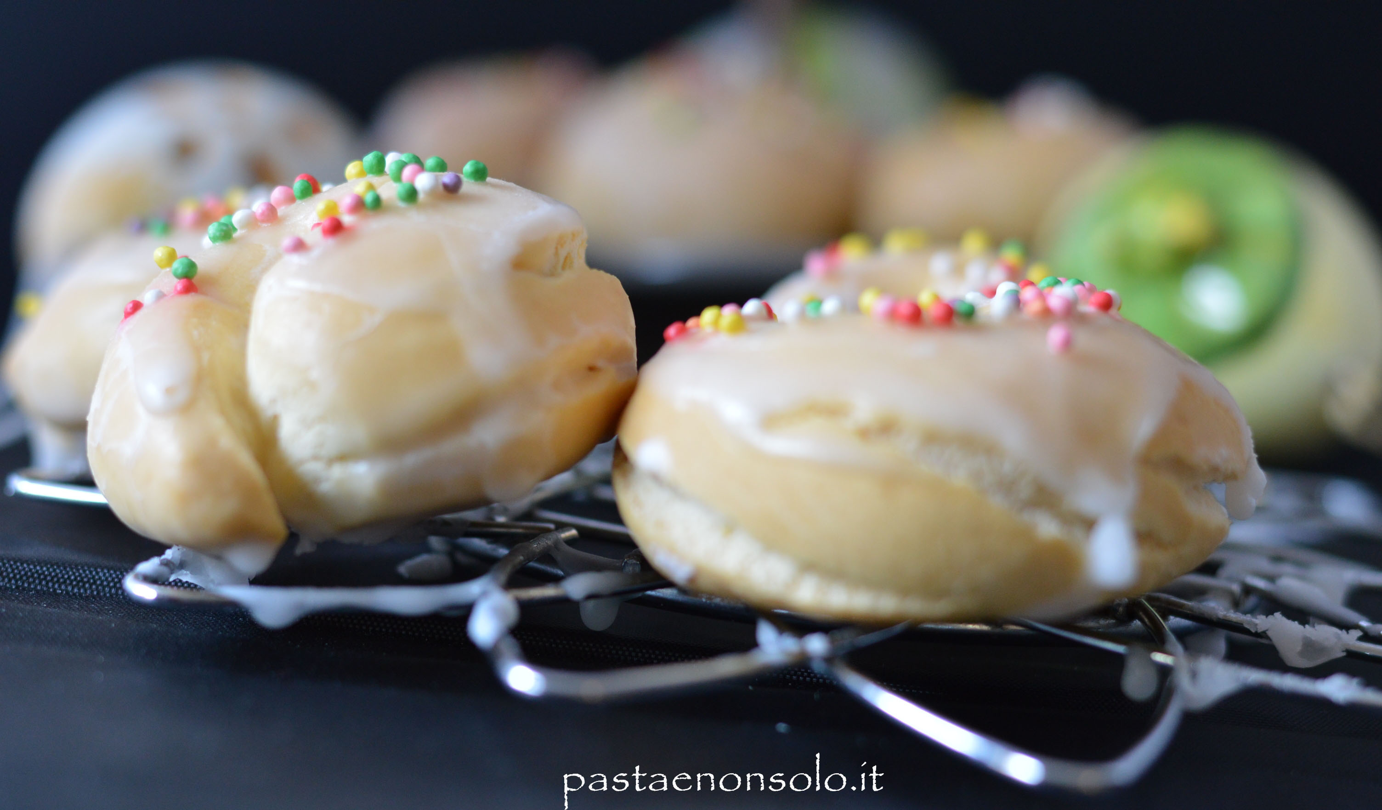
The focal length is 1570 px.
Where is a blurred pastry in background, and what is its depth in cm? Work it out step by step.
Position in the image: (170, 152)
Edge pixels: (18, 207), (325, 97)
Apparent span = √((325 - 18)² + (207 - 97)²) = 326 px
Physical span ≈ 6.3 cm
Depth = focal length × physical span / apparent span = 1570 × 6.3 / 326 = 30.3 cm
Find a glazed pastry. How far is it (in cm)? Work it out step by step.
Position in the image: (929, 455)
Edge pixels: (620, 455), (1255, 461)
Apparent span = √((1255 - 620)² + (461 - 455)²) = 635 px
Physical span ≈ 6.1 cm
Depth = focal length × physical span / apparent span = 1570 × 6.1 / 635 = 15.1 cm
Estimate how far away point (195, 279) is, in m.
0.17
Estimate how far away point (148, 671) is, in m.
0.16
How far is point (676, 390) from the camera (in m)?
0.16
